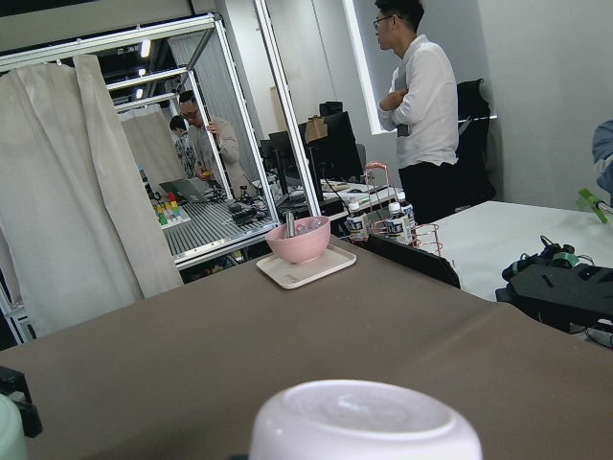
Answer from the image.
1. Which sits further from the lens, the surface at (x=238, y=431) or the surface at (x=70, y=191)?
The surface at (x=70, y=191).
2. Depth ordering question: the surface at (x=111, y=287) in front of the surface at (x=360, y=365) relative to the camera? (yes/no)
No.
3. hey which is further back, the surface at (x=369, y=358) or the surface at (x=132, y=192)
The surface at (x=132, y=192).
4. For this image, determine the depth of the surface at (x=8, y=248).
185 cm.
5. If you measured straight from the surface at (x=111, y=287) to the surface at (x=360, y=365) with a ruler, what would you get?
148 cm.
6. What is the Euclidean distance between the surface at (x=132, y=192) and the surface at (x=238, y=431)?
144 cm.
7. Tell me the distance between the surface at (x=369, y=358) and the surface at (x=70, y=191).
155 cm.
